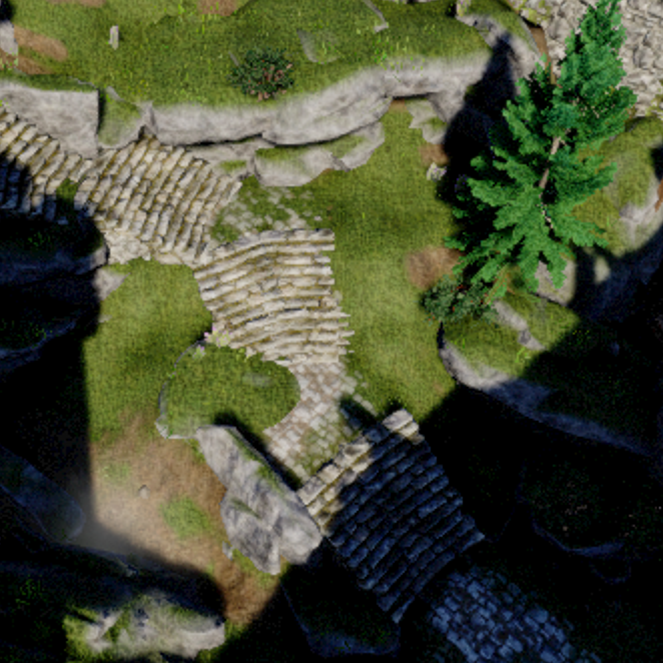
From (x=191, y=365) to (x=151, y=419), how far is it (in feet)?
6.18

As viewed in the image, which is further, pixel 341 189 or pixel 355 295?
pixel 341 189

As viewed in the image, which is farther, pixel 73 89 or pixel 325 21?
pixel 325 21

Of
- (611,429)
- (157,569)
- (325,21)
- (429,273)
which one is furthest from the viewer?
(325,21)

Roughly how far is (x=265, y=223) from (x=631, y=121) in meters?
12.5

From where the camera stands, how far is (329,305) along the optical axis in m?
19.0

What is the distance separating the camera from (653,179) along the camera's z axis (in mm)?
21354

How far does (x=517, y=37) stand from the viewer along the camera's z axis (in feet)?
65.8

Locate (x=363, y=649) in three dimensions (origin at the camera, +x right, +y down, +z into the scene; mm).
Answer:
(734, 7804, 15327)

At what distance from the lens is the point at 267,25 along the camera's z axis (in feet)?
70.5

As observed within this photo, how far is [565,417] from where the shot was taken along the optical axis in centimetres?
1796

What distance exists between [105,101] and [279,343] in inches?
353

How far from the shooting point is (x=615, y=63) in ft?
52.6

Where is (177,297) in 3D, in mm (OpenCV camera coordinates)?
(-4660, -975, 18833)

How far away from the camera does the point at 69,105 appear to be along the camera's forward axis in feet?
59.3

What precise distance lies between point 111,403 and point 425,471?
9.08 meters

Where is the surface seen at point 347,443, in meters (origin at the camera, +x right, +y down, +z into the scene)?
(0.36, 3.03, 17.02)

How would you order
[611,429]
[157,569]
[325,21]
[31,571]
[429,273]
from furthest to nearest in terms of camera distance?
[325,21] > [429,273] > [611,429] > [157,569] > [31,571]

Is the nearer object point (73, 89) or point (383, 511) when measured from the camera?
point (383, 511)

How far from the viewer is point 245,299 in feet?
61.9

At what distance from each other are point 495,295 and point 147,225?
10321 millimetres

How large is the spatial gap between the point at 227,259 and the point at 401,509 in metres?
8.68

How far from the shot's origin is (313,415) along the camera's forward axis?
692 inches
